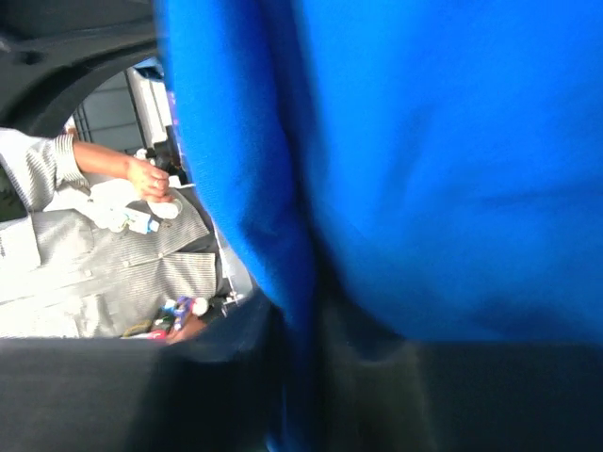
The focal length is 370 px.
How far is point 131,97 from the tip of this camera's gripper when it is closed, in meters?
2.31

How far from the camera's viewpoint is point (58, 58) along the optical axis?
14.0 centimetres

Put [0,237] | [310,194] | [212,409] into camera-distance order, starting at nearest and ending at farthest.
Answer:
1. [212,409]
2. [310,194]
3. [0,237]

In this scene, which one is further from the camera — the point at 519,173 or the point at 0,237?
the point at 0,237

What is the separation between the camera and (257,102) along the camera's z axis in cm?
8.2

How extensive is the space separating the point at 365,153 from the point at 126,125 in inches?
90.88

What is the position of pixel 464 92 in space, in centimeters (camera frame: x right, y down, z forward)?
(2.8, -2.4, 6.3)

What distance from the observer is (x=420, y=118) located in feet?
0.23

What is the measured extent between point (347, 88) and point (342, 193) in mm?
24

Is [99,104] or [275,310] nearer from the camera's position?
[275,310]

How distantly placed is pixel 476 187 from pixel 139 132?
2.31 m

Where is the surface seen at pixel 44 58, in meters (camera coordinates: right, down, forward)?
(-0.096, -0.064, 0.137)

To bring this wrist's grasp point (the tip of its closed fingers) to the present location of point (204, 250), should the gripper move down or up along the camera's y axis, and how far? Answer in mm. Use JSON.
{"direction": "down", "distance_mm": 42}

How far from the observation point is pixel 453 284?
7.8 centimetres

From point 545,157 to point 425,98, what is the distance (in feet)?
0.07

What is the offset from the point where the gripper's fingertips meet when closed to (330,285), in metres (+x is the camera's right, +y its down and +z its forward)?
(0.010, -0.003, -0.041)

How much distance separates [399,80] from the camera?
68 millimetres

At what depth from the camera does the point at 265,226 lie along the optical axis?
3.64 inches

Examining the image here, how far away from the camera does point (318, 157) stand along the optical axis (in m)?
0.09

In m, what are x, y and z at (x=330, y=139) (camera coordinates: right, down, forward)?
(0.007, -0.021, 0.085)

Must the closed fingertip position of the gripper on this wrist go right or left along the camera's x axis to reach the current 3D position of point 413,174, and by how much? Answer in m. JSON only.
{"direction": "right", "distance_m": 0.024}

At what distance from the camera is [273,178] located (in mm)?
90

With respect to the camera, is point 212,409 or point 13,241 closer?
point 212,409

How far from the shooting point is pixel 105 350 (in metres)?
0.03

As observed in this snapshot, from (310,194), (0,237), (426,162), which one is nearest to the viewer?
(426,162)
